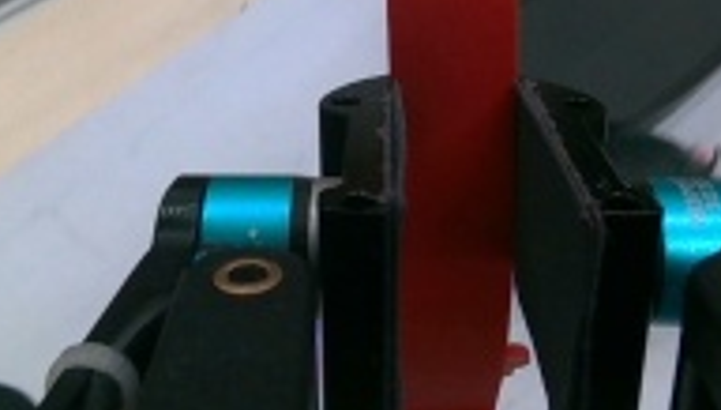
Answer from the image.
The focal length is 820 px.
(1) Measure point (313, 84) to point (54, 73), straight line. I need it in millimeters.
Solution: 144 millimeters
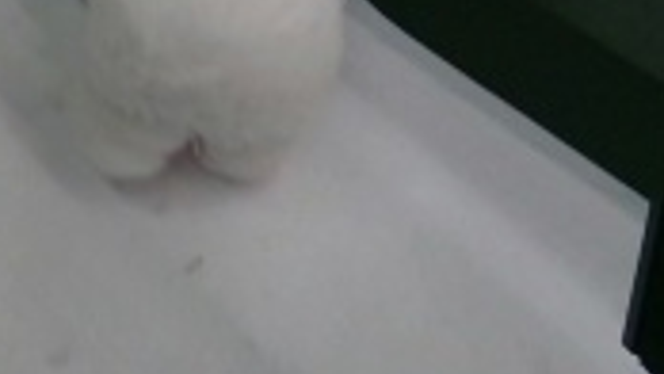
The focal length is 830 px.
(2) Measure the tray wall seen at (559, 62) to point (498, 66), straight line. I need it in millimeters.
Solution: 15 millimeters
